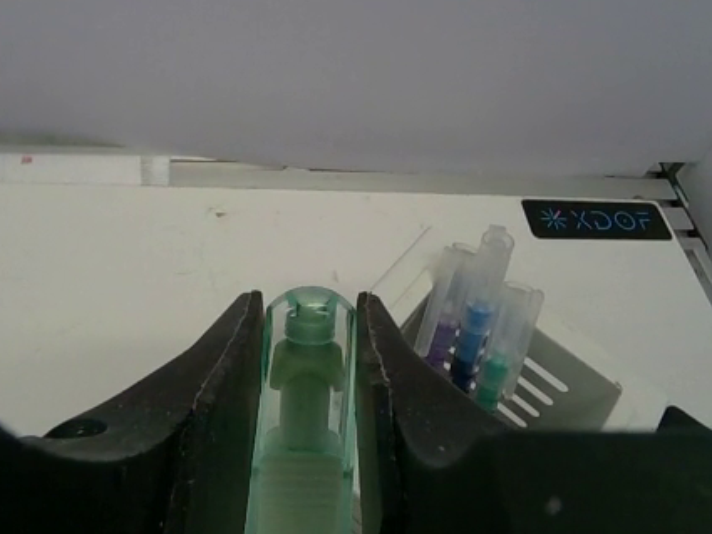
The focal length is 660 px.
> Farther one, point [118, 184] or point [19, 332]? Answer in a sentence.
Ranking point [118, 184] and point [19, 332] by depth, the farther comes out as point [118, 184].
> From where this photo was taken, how far away is point [211, 32]? Answer in a sentence.
From where the picture was taken, point [211, 32] is about 0.371 meters away.
> Depth to point [448, 263], please. Answer in a sentence.
The camera's distance to point [448, 263] comes out to 0.239 meters.
> What is the Euclidean distance between point [196, 196] and point [438, 338]? Answer in a sentence.
The vector from point [196, 196] to point [438, 338] has a length of 0.219 meters.
